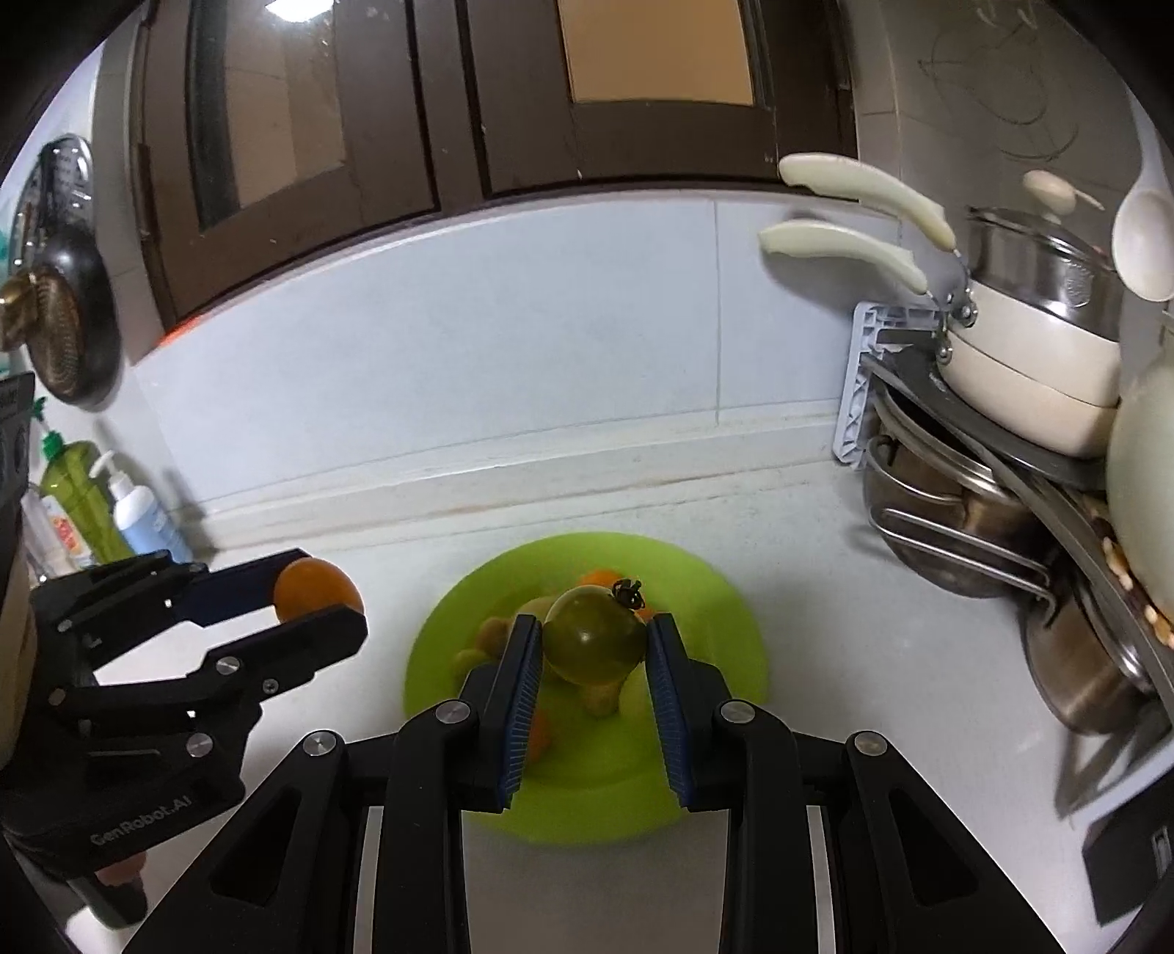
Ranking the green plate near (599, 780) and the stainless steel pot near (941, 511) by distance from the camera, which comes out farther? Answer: the stainless steel pot
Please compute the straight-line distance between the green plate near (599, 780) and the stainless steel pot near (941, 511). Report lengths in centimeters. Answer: about 27.4 centimetres
